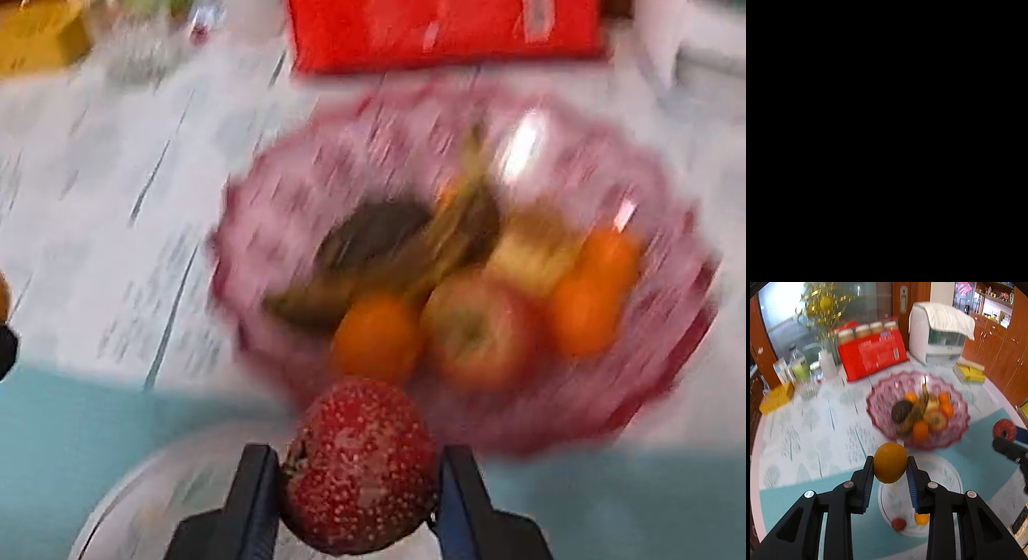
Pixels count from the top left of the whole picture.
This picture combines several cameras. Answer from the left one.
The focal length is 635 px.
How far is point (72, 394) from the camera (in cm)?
35.9
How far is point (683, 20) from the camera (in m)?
0.430
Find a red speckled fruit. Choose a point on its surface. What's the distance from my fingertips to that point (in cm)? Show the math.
Where the fingertips would meet: at (361, 471), depth ≈ 12.9 cm
Red speckled fruit: at (362, 481), depth ≈ 10.4 cm
Ahead = object depth − fingertip depth = 10.4 − 12.9 = -2.5 cm
Right of the fingertips ≈ 0.0 cm
Down from the fingertips ≈ -0.5 cm
Total distance = √(ahead² + right² + down²) = √((-2.5)² + 0.0² + (-0.5)²) = 2.5 cm
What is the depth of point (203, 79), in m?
0.572
